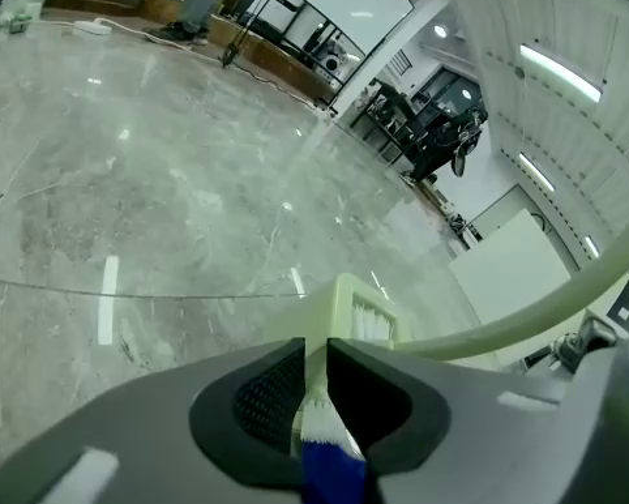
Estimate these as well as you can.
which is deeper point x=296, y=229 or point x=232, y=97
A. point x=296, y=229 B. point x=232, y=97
B.

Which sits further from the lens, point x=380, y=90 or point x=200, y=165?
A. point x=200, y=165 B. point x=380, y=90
B.

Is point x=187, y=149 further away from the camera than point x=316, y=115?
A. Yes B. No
B.

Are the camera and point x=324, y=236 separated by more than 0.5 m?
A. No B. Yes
A.

